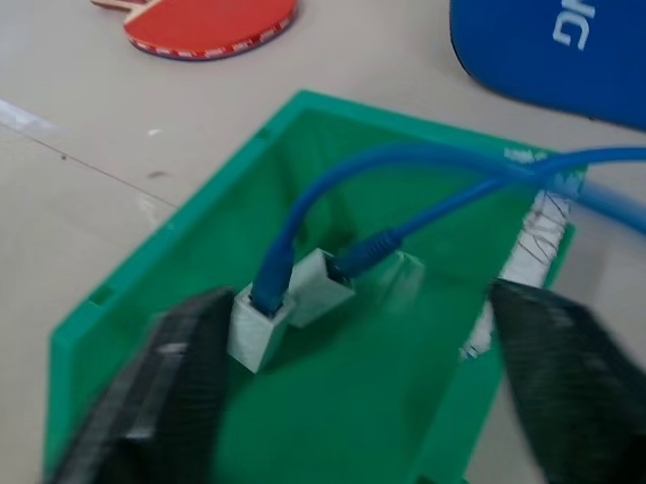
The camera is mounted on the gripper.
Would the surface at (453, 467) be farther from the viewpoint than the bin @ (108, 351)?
No
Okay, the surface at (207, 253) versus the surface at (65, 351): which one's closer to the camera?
The surface at (65, 351)
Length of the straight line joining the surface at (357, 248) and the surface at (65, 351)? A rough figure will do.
11cm
